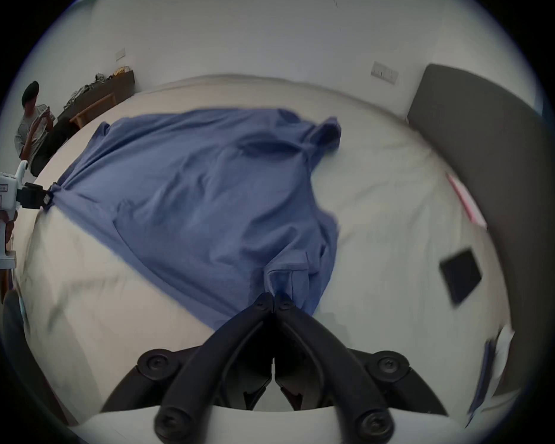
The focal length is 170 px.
1. What's the range from the camera to point column 267, row 173?
[a] 36.9 centimeters
[b] 20.6 centimeters
[c] 11.6 centimeters
[d] 6.5 centimeters
b
2. How far is point column 171, row 200 from me, looking through this camera?
[a] 16.5 centimeters
[b] 10.6 centimeters
a
3. Work out how far point column 153, row 303 is from point column 267, row 173.
[a] 12.1 centimeters
[b] 18.9 centimeters
[c] 4.9 centimeters
[d] 7.7 centimeters
b
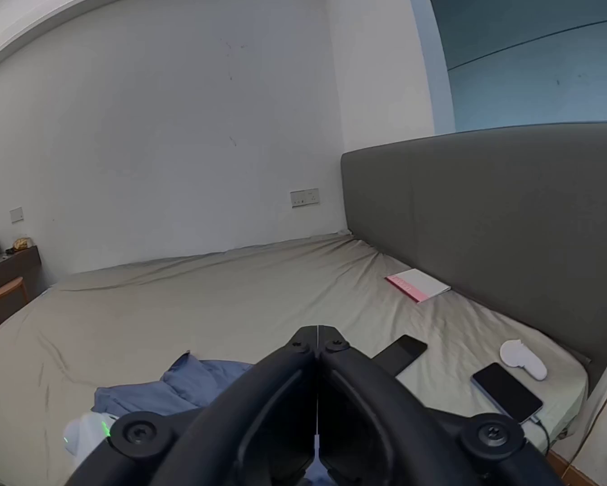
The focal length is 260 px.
4. What's the range from the camera to point column 442, row 199?
[a] 72.5 centimeters
[b] 38.4 centimeters
a
5. How far is point column 251, row 281 from me, looking through this camera?
[a] 149.5 centimeters
[b] 301.0 centimeters
[c] 212.1 centimeters
[d] 105.3 centimeters
d
6. Work out how far point column 251, row 281 is from point column 442, row 199.
[a] 79.2 centimeters
[b] 163.8 centimeters
a
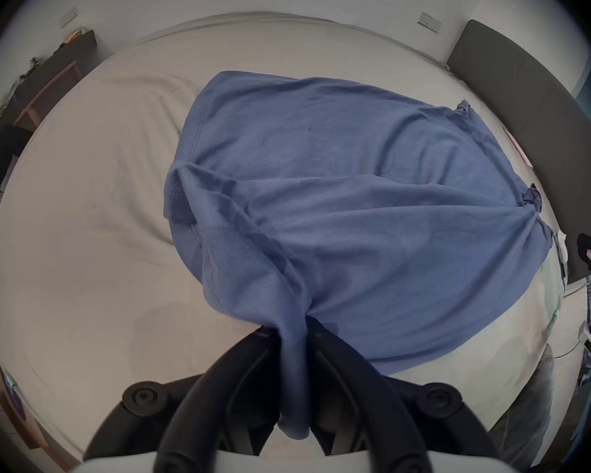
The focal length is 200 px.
7. What's the range from the camera to point column 283, row 94?
[a] 3.0 centimeters
[b] 10.2 centimeters
[c] 18.9 centimeters
[d] 5.5 centimeters
c
8. How far is point column 292, row 125 from me, looking through this camera?
[a] 18.0 centimeters
[b] 29.8 centimeters
[c] 49.4 centimeters
[d] 10.9 centimeters
a
9. Work out how far point column 304, row 102 is from point column 259, row 97.
[a] 7.2 centimeters
[b] 5.1 centimeters
b
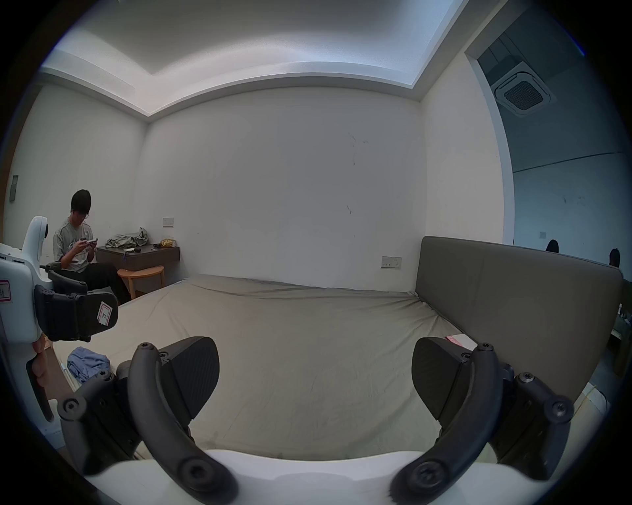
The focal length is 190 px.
10. What's the range from the camera to point column 325, row 337?
[a] 80.8 centimeters
[b] 140.1 centimeters
[c] 46.6 centimeters
[d] 26.8 centimeters
a
11. How far is point column 450, row 122 from me, looking through this camera?
[a] 89.5 centimeters
[b] 181.6 centimeters
a
12. Work out how far point column 221, row 202 is from point column 450, row 122.
[a] 101.0 centimeters
[b] 52.0 centimeters
[c] 196.1 centimeters
c
